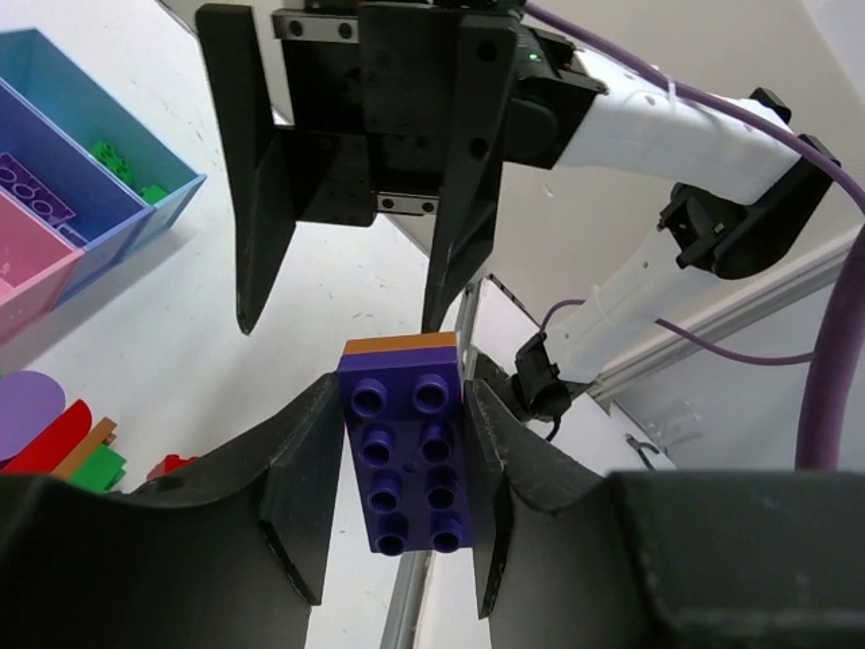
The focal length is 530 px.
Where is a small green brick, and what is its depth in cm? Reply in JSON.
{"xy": [100, 472], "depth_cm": 32.2}
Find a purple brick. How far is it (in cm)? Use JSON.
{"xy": [400, 395], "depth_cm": 13.7}
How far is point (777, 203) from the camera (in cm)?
38.9
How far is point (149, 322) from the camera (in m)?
0.434
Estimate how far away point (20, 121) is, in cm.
38.1
